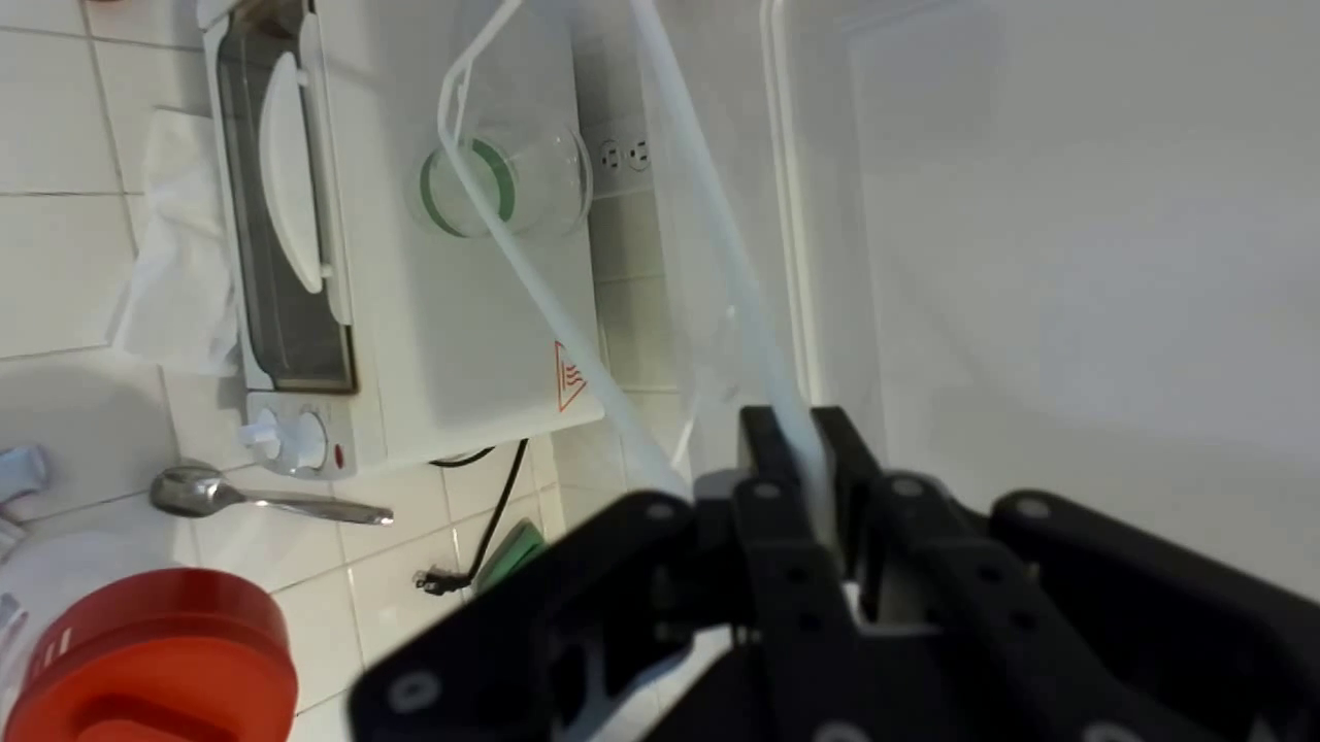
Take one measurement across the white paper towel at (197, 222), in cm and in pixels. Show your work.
True size ≈ 18.5 cm
Edge pixels: (170, 369), (214, 136)
Size in pixels = √((214 - 170)² + (369 - 136)²) = 237 px
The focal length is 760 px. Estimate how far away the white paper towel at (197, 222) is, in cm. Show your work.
Distance from the camera = focal length · true size / size in pixels = 760 · 18.5 / 237 = 59.3 cm
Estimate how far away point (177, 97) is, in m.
0.587
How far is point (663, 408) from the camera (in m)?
0.728
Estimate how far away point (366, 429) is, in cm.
49.1
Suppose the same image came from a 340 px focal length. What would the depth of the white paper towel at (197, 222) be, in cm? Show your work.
Distance from the camera = focal length · true size / size in pixels = 340 · 18.5 / 237 = 26.5 cm
